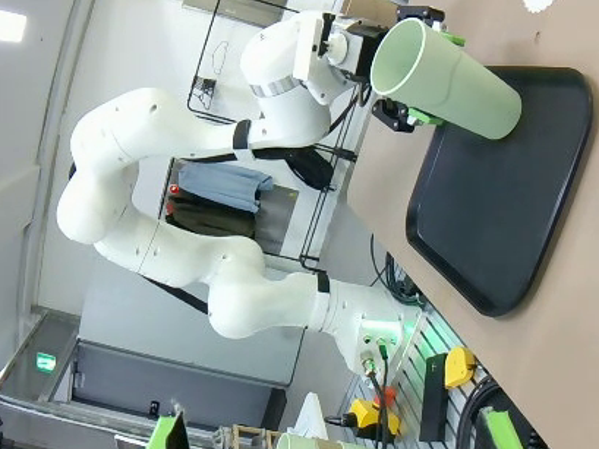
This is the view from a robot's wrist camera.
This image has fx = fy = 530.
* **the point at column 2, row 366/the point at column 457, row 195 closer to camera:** The point at column 457, row 195.
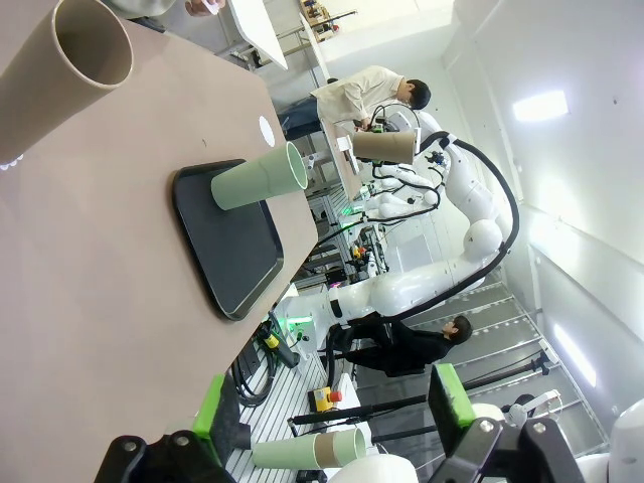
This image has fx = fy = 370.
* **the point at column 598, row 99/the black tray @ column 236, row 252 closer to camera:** The black tray @ column 236, row 252.
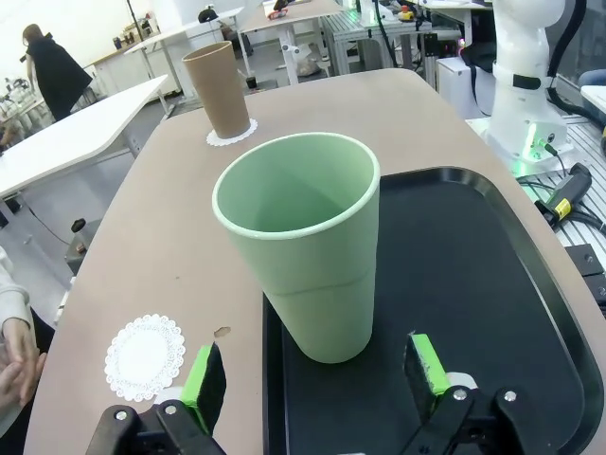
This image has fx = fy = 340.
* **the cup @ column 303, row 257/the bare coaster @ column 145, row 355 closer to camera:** The cup.
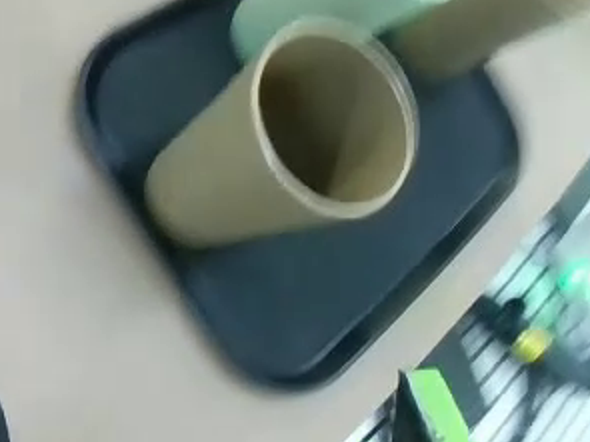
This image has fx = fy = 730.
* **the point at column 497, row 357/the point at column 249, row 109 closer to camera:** The point at column 249, row 109.
